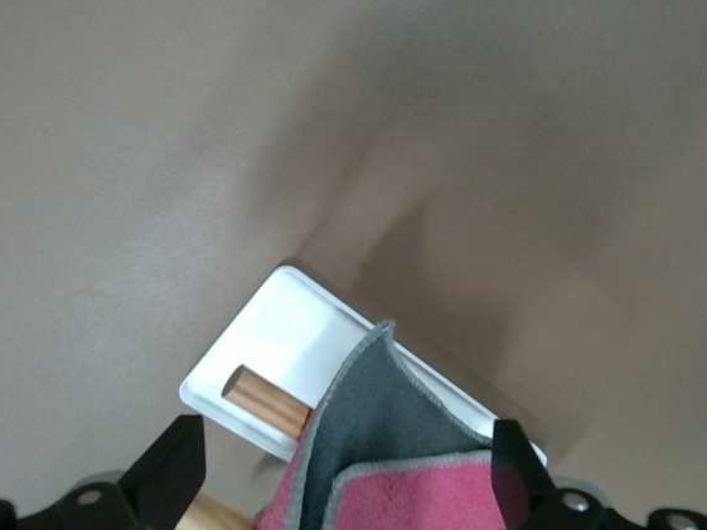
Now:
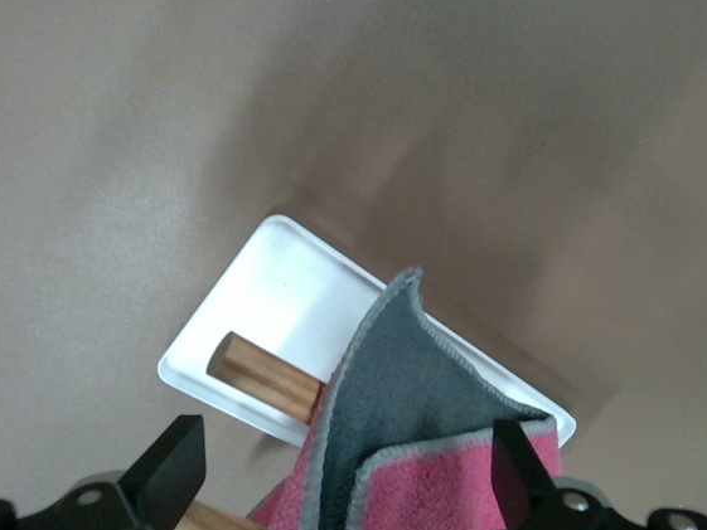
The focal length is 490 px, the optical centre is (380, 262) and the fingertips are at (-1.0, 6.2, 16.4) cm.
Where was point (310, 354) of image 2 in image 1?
[306, 383]
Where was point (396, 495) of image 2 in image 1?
[364, 502]
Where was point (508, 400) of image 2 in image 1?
[472, 432]
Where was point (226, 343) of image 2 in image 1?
[237, 373]
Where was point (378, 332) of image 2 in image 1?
[359, 370]
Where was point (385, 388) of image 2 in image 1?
[362, 415]
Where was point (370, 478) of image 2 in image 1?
[344, 486]
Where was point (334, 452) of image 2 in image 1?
[317, 465]
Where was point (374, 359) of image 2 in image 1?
[355, 391]
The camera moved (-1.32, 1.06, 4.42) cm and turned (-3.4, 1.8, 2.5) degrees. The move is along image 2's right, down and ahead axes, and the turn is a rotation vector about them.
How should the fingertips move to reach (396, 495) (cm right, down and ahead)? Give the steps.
Same point in image 1: (364, 502)
Lens distortion: small
With the camera's turn undone = (364, 502) rotated by (3.4, -1.8, -2.5) degrees = (359, 468)
Parallax in x = 359 - 396 = -37 px
Pixels from centre = 359 - 380 = -21 px
Depth = (focal length * move right - pixels from centre * move ahead) / parallax = (490 * (-1.32) - (-21) * 4.42) / (-37) = (-646.8 - (-92.82)) / (-37) = -553.98 / (-37) = 15.0 cm
Right of the camera = (x - centre x) * depth / focal length = (396 - 380) * 15.0 / 490 = 0.5 cm
Down from the camera = (y - centre y) * depth / focal length = (495 - 262) * 15.0 / 490 = 7.1 cm
From the fingertips = (right, down, depth) - fingertips = (0.5, 7.1, 15.0) - (-1.0, 6.2, 16.4) = (1.5, 0.9, -1.4) cm
If I closed now, would that point be between the fingertips? yes
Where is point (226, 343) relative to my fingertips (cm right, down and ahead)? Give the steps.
Same point in image 1: (237, 373)
Lens distortion: small
With the camera's turn undone = (237, 373) rotated by (3.4, -1.8, -2.5) degrees = (226, 350)
Parallax in y = 350 - 343 = 7 px, too small to triangulate
Estimated depth: about 14.8 cm
Right of the camera = (x - centre x) * depth / focal length = (226 - 380) * 14.8 / 490 = -4.7 cm
Down from the camera = (y - centre y) * depth / focal length = (343 - 262) * 14.8 / 490 = 2.4 cm
From the fingertips = (right, down, depth) - fingertips = (-4.7, 2.4, 14.8) - (-1.0, 6.2, 16.4) = (-3.7, -3.8, -1.6) cm
If I closed now, would that point be between the fingertips? no
